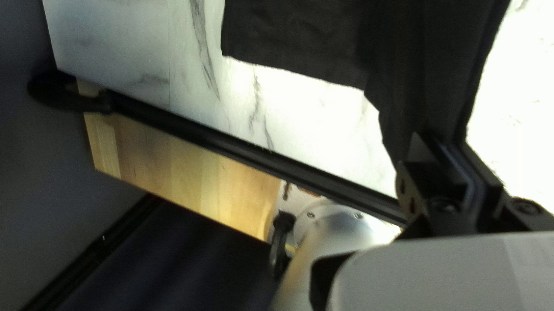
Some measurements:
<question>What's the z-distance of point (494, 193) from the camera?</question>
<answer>Around 4.5 in.</answer>
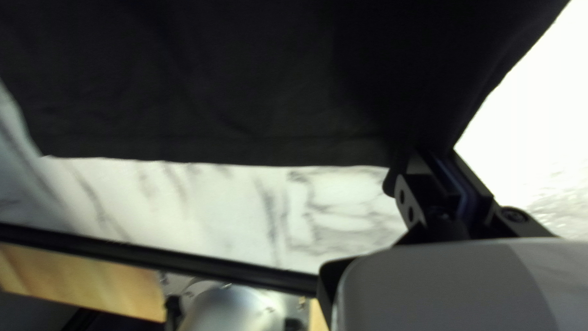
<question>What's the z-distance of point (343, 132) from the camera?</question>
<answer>Around 9.4 in.</answer>
